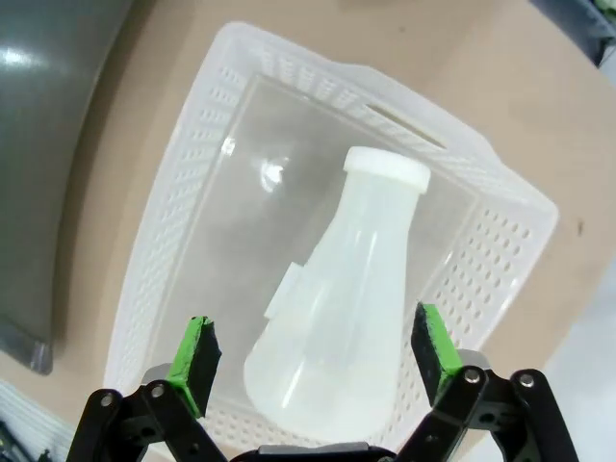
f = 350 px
1. Give the depth of the spot at [444, 290] relative to the camera.
25.2 cm
2. I want to know how far the spot at [244, 280] is from the camera.
25.4 cm
3. The spot at [125, 16]: less than 40 cm from camera? (Y/N)
Y
4. how far the spot at [486, 227] from the spot at [244, 280]
18.0 cm
5. Measure the straight-line distance from the spot at [444, 290] to the spot at [125, 16].
31.3 cm
6. If I'm looking through this camera, how far away is the spot at [486, 227]?
22.7 cm
7. Looking at this photo, what's the depth of the spot at [50, 141]?
21.2 cm
8. What's the depth to the spot at [556, 22]?
19.4 cm
